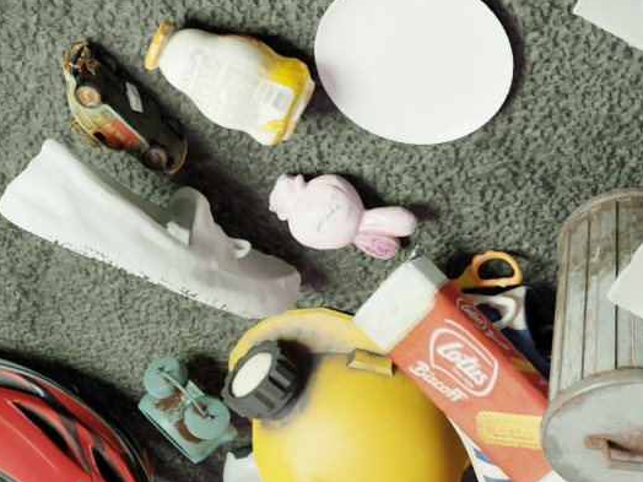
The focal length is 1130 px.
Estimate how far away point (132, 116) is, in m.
0.782
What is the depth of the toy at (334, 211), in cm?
85.2
